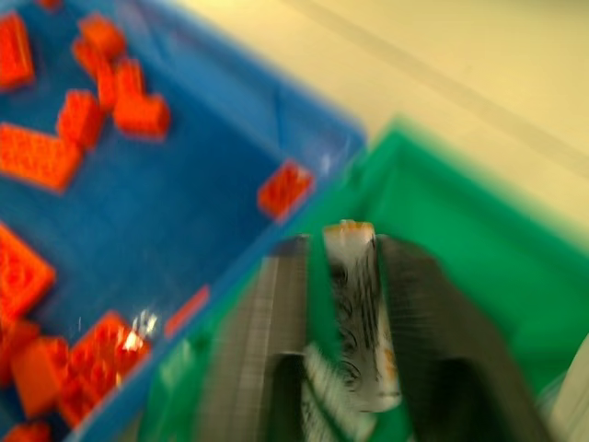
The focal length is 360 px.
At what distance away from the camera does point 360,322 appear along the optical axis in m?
0.101

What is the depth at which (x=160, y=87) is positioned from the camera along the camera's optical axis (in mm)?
264

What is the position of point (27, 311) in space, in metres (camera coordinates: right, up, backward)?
(-0.152, -0.053, -0.207)

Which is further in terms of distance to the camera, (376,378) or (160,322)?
(160,322)

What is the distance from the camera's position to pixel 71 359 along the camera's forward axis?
186 mm

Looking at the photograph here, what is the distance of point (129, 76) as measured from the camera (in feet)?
0.855

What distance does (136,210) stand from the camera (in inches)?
9.19

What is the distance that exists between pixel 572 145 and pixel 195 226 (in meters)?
0.247

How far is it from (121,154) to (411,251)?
0.226 meters

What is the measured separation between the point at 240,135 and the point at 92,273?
0.416 feet

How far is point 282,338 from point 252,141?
19.5 cm

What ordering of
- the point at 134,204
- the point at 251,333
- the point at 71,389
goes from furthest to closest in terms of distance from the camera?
the point at 134,204 > the point at 71,389 > the point at 251,333

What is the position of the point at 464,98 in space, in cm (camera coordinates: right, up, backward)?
(12.1, 8.5, -25.0)

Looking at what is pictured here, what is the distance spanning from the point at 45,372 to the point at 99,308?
0.040 m

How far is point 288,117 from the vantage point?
0.713 feet

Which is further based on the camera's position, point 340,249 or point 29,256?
point 29,256

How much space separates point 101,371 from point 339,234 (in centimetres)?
15.4

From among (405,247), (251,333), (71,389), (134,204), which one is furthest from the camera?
(134,204)

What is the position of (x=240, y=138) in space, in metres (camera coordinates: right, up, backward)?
(-0.033, 0.055, -0.243)

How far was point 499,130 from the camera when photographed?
0.783ft

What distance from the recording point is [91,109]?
0.251 m

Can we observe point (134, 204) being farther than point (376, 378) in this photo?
Yes

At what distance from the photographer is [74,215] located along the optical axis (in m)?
0.234
